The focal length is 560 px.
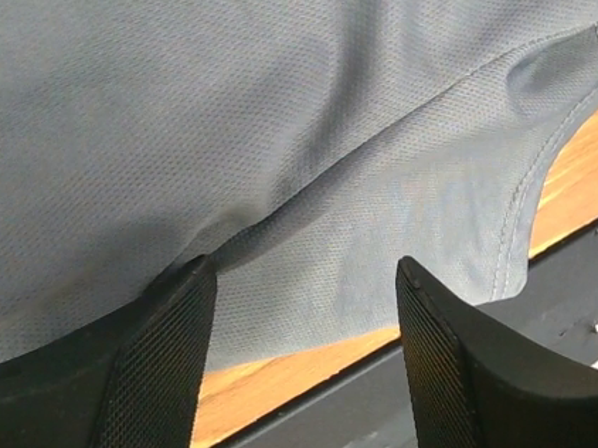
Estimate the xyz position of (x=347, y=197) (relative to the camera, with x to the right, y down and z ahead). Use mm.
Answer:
(15, -8, 171)

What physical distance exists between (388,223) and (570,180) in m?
0.109

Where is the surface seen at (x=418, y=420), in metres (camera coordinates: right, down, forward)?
(0.026, 0.042, 0.119)

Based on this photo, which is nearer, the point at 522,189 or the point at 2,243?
the point at 2,243

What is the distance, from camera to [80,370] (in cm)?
7.8

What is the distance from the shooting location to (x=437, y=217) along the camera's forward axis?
19.9cm

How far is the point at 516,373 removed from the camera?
73 millimetres

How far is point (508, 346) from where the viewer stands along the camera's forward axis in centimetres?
8.5

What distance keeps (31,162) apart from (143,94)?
0.089 feet

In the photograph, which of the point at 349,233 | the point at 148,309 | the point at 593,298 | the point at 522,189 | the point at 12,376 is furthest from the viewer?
the point at 593,298

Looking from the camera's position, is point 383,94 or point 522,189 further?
point 522,189

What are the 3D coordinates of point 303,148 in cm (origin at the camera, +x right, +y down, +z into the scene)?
(0.1, -2.1, 15.3)

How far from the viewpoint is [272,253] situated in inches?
6.51

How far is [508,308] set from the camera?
0.267m

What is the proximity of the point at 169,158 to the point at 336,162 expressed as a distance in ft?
0.167

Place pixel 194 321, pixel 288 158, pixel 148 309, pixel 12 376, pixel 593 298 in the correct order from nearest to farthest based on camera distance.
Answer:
pixel 12 376
pixel 148 309
pixel 194 321
pixel 288 158
pixel 593 298

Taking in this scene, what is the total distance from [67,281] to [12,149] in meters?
0.035

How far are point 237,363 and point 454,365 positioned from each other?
0.107 meters

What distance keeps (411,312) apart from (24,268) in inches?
3.44

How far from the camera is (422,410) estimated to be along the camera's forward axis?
113 mm

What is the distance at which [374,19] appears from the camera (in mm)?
146

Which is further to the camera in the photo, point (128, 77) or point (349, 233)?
point (349, 233)

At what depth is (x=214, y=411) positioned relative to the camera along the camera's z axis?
0.187 meters
